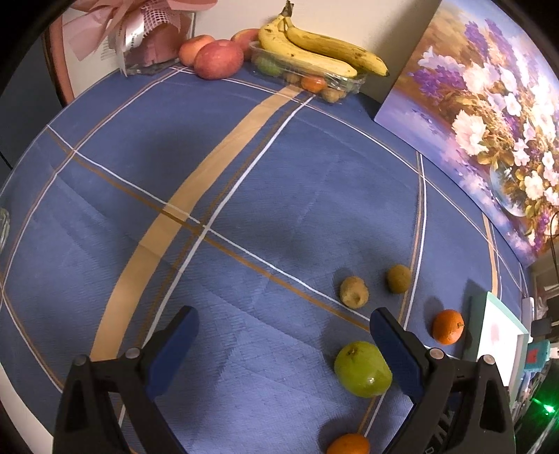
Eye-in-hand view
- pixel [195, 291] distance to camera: 5.7 inches
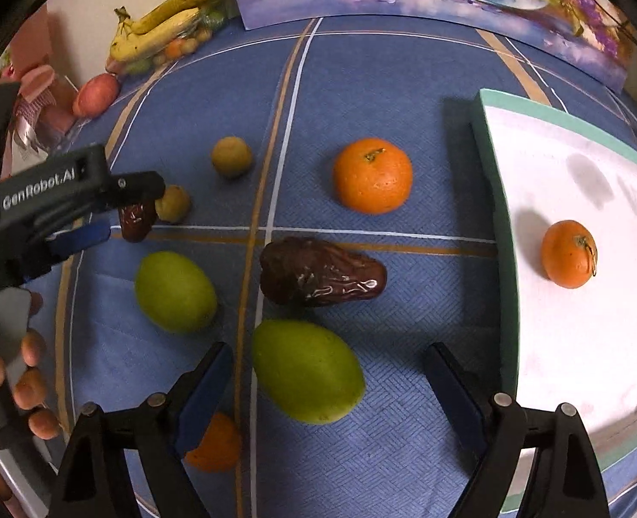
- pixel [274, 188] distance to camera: 5.9 inches
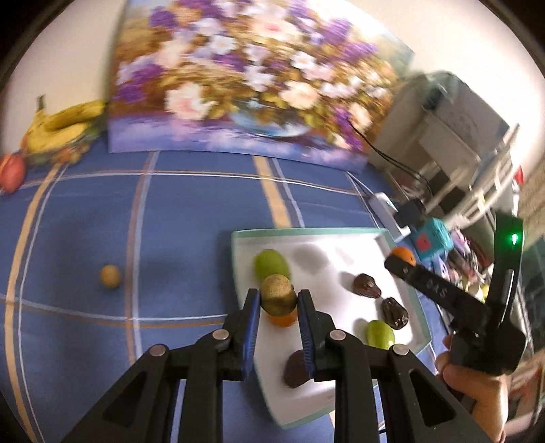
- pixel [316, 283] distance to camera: 10.9 inches
